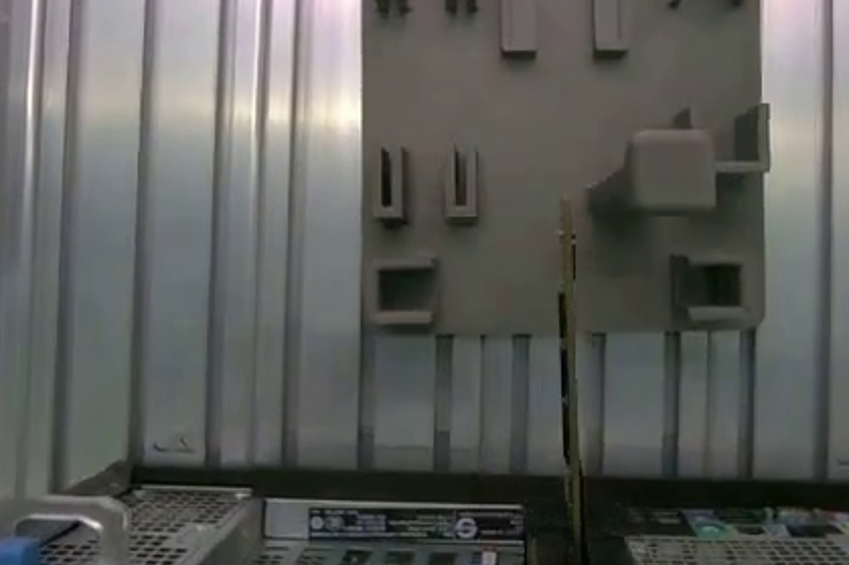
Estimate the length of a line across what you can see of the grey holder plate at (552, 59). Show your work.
Physical span ≈ 20.2 cm
Opposite edges: (363, 128), (768, 121)
Span in the image = √((768 - 363)² + (128 - 121)²) = 405 px
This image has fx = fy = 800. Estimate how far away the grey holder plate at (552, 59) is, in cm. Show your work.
Depth = focal length · physical span / span in the image = 800 · 20.2 / 405 = 39.9 cm
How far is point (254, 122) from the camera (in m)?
0.42
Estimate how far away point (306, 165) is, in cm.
42.0
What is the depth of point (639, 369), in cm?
41.8
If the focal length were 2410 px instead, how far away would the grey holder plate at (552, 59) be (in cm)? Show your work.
Depth = focal length · physical span / span in the image = 2410 · 20.2 / 405 = 120.2 cm
